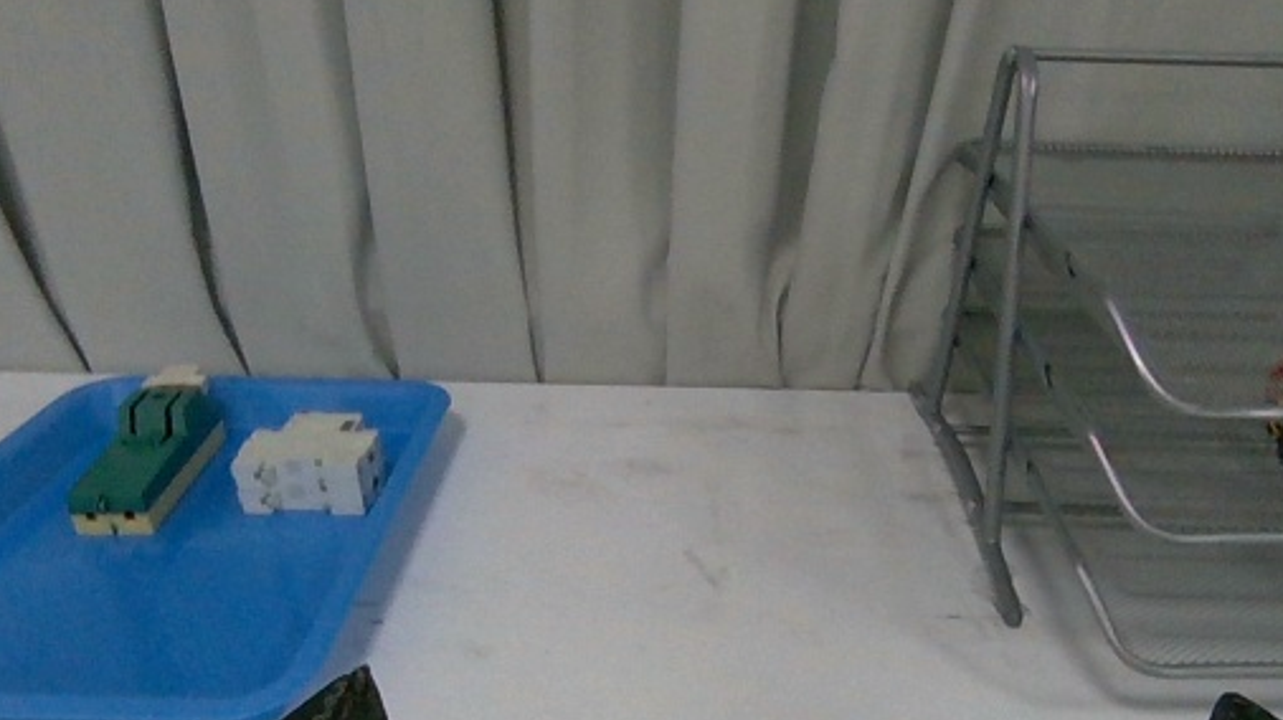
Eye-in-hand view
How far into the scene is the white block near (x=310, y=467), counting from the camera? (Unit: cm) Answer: About 58.8 cm.
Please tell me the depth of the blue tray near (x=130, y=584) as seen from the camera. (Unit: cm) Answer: 54.6 cm, roughly.
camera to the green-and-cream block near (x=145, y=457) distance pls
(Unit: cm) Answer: Roughly 60.0 cm from the viewpoint.
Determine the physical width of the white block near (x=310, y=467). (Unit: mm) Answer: About 86 mm, judging by the image.
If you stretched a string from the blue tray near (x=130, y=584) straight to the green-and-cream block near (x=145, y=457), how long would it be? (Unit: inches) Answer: Straight line: 3.6 in.
